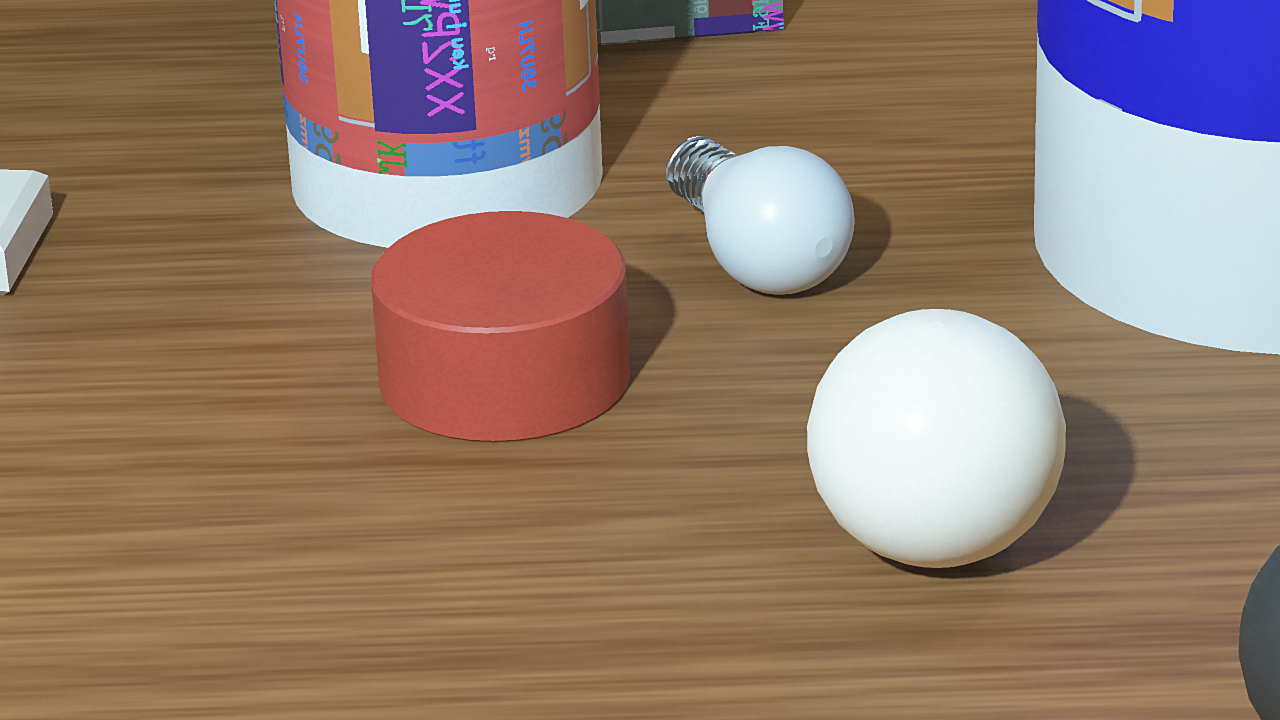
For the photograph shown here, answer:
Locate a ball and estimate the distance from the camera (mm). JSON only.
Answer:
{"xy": [936, 438], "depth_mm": 561}

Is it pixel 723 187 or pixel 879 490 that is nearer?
pixel 879 490

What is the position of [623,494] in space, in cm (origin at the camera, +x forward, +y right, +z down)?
(60.8, -0.3, 2.2)

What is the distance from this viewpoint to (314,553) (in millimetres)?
596

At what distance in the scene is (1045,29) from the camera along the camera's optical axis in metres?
0.65

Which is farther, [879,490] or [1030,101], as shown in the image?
[1030,101]

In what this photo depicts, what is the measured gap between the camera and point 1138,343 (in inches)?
25.41

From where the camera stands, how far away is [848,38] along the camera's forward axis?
2.485 ft

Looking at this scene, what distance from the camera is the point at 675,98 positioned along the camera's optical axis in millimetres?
736

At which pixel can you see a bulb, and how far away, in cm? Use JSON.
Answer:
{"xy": [767, 212], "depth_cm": 64.9}

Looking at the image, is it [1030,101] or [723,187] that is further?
[1030,101]

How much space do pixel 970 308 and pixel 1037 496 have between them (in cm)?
9.3

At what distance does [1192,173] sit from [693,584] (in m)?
0.12

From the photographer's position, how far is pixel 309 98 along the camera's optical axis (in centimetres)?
68.1

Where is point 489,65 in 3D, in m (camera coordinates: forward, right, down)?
(0.668, -0.027, -0.052)

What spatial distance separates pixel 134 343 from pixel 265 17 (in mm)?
137

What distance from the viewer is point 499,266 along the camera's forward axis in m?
0.63

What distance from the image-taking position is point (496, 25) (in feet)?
2.18

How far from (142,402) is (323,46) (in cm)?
7.6
